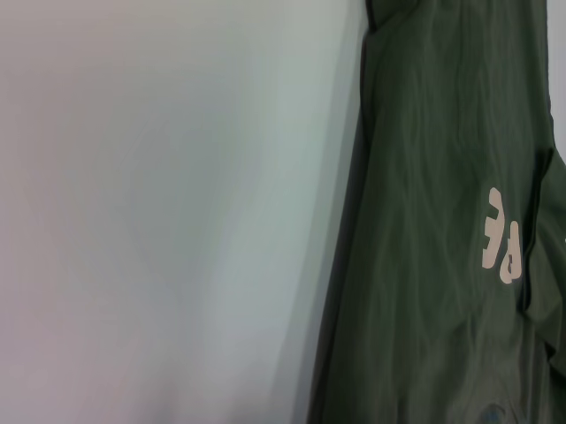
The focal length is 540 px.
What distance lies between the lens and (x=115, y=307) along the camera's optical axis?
4.95 inches

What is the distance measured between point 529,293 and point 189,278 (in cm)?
37.5

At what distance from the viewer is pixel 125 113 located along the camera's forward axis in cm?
13.1

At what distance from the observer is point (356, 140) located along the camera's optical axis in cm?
22.9

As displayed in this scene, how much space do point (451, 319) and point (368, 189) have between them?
10.8 cm

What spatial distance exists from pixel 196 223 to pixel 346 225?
0.279 ft

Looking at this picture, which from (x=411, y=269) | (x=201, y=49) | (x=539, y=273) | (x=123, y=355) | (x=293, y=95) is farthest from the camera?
(x=539, y=273)

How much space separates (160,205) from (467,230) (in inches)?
8.48

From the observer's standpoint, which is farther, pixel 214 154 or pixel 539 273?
pixel 539 273

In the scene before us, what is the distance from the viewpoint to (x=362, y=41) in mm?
238

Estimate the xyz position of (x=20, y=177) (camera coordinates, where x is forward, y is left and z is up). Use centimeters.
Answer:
(10.9, 5.1, 0.8)

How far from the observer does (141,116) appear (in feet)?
0.44

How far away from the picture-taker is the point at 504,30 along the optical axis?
43.8cm

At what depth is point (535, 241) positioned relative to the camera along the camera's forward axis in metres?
0.46

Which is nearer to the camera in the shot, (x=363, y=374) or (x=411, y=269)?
(x=363, y=374)

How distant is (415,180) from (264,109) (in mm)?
96

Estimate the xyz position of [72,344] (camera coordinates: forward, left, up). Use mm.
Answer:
(116, 44, -28)

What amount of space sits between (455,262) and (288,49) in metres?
0.16

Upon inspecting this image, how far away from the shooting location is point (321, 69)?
0.684ft

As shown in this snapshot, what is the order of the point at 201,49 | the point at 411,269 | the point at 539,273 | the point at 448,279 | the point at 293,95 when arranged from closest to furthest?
the point at 201,49, the point at 293,95, the point at 411,269, the point at 448,279, the point at 539,273

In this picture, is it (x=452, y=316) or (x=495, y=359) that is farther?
(x=495, y=359)

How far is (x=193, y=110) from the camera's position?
15.0 centimetres

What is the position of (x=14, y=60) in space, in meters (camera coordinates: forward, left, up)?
(0.109, 0.053, 0.031)
